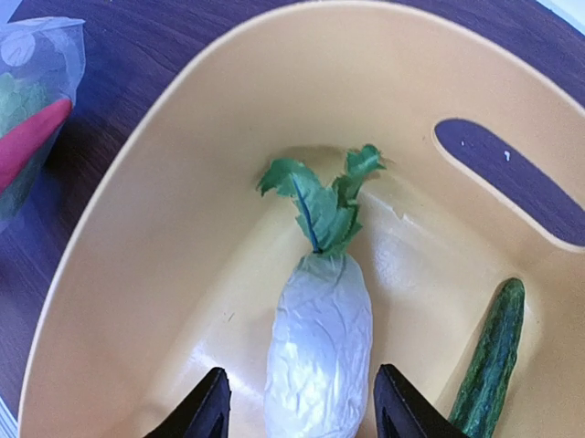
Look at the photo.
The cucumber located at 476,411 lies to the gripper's right.
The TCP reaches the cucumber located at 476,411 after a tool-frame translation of 91 mm right, 52 mm down and 7 mm forward.
